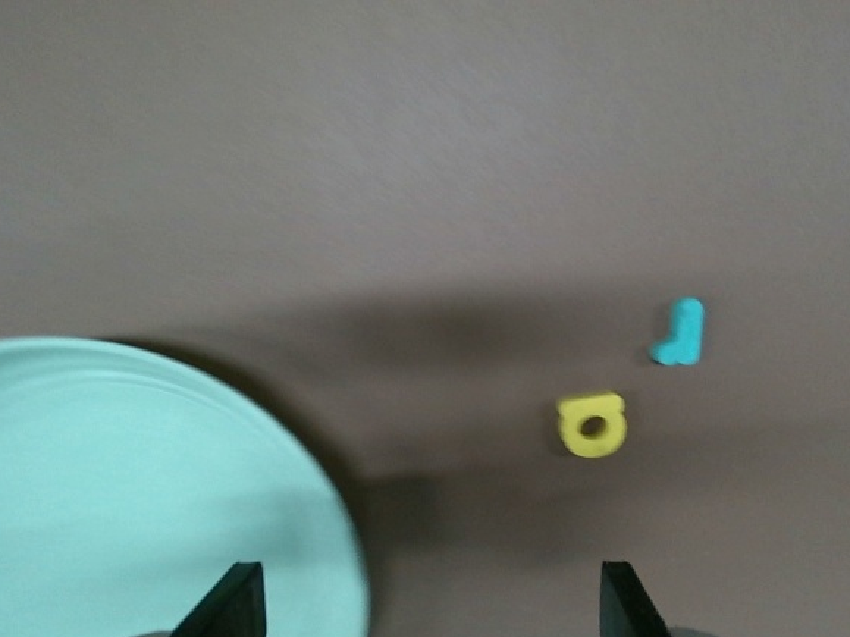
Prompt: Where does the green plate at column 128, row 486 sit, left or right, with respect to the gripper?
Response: left

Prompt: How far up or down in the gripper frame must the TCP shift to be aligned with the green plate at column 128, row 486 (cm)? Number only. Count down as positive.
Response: -0.8

